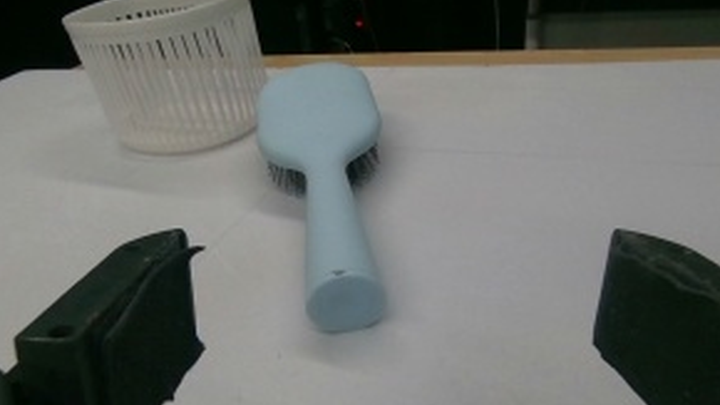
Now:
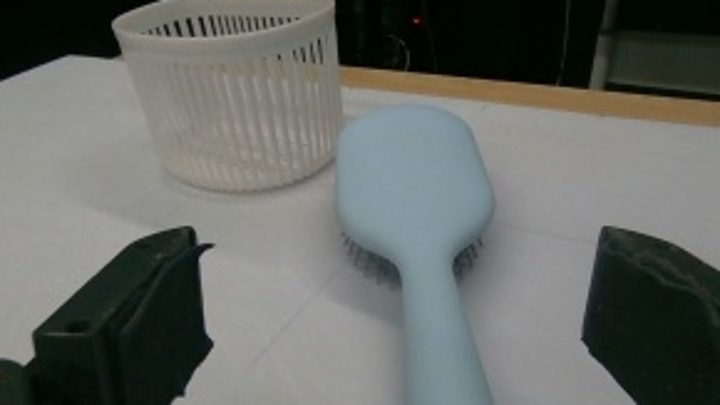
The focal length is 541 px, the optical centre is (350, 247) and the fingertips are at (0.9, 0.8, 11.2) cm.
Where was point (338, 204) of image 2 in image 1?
[259, 139]
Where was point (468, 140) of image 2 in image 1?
[361, 81]
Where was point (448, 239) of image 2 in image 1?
[341, 148]
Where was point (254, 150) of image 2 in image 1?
[196, 121]
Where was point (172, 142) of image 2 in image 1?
[127, 124]
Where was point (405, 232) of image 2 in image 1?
[308, 146]
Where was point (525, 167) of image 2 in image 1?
[420, 107]
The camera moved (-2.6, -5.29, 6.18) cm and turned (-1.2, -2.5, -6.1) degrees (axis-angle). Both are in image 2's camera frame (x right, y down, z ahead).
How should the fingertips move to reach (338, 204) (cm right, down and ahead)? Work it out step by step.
In image 1: (259, 139)
Lens distortion: small
Corrected for the turn = (259, 139) rotated by (1.2, 2.5, 6.1) degrees = (295, 120)
Disparity in y = 120 - 204 = -84 px
Pixels from centre = 120 - 247 = -127 px
Depth = (focal length * move down - pixels from centre * move ahead) / disparity = (541 * (-5.29) - (-127) * 6.18) / (-84) = (-2861.89 - (-784.86)) / (-84) = -2077.03 / (-84) = 24.7 cm
Right of the camera = (x - centre x) * depth / focal length = (338 - 350) * 24.7 / 541 = -0.5 cm
Down from the camera = (y - centre y) * depth / focal length = (204 - 247) * 24.7 / 541 = -2.0 cm
Offset = (right, down, depth) - fingertips = (-0.5, -2.0, 24.7) - (0.9, 0.8, 11.2) = (-1.4, -2.8, 13.5) cm
Between the fingers? no
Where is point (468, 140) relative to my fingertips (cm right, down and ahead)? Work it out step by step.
In image 1: (361, 81)
Lens distortion: small
Corrected for the turn = (361, 81) rotated by (1.2, 2.5, 6.1) degrees = (403, 71)
Disparity in y = 71 - 140 = -69 px
Pixels from centre = 71 - 247 = -176 px
Depth = (focal length * move down - pixels from centre * move ahead) / disparity = (541 * (-5.29) - (-176) * 6.18) / (-69) = (-2861.89 - (-1087.68)) / (-69) = -1774.21 / (-69) = 25.7 cm
Right of the camera = (x - centre x) * depth / focal length = (468 - 350) * 25.7 / 541 = 5.6 cm
Down from the camera = (y - centre y) * depth / focal length = (140 - 247) * 25.7 / 541 = -5.1 cm
Offset = (right, down, depth) - fingertips = (5.6, -5.1, 25.7) - (0.9, 0.8, 11.2) = (4.7, -5.9, 14.5) cm
Between the fingers? no
